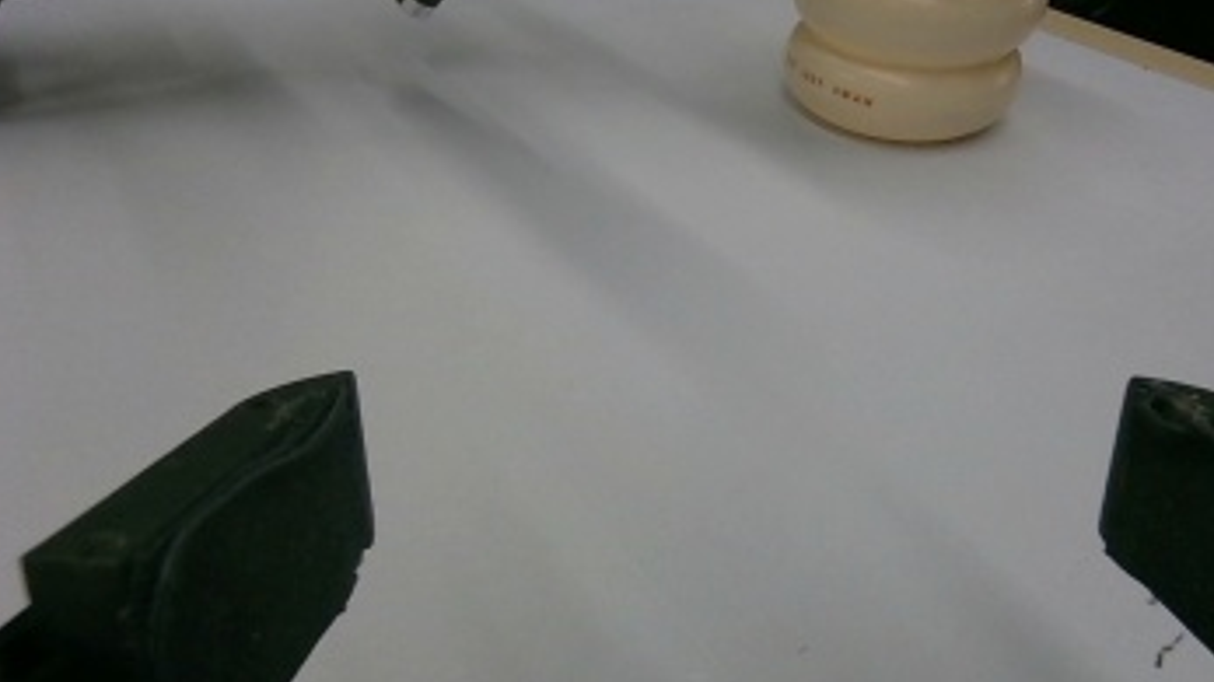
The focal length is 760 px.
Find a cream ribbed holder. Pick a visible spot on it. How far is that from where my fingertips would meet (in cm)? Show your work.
Where the fingertips would meet: pixel (730, 396), depth ~ 11.2 cm
Cream ribbed holder: pixel (921, 5), depth ~ 28.1 cm
Forward = object depth - fingertip depth = 28.1 - 11.2 = 16.9 cm
Right of the fingertips ~ 8.4 cm
Down from the fingertips ~ -13.5 cm
Distance = sqrt(forward**2 + right**2 + down**2) = sqrt(16.9**2 + 8.4**2 + (-13.5)**2) = 23.2 cm
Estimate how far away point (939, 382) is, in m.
0.218
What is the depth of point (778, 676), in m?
0.154
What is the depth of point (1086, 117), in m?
0.345
